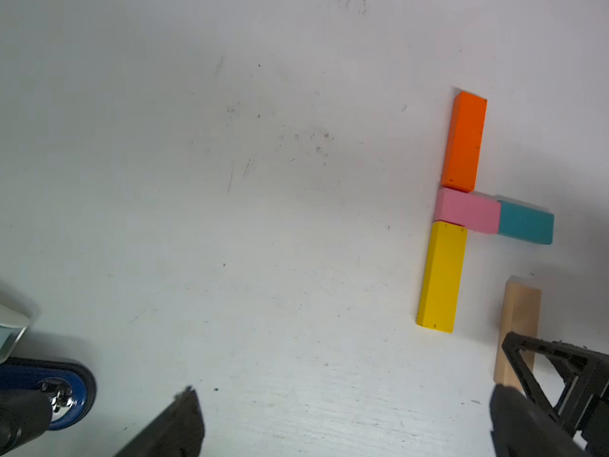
The z-distance from the camera to pixel <133, 281> is 274 millimetres.
Between pixel <507, 329> and pixel <108, 41>, the distance is 419 millimetres.
The camera is separated from pixel <252, 346> by 273 millimetres.
Along the camera's viewing axis, pixel <245, 145> is 287 millimetres out.
Seen from the camera, pixel <507, 329> lies at a depth of 277 millimetres.
The estimated depth of pixel <259, 273> from the camera is 278 millimetres.
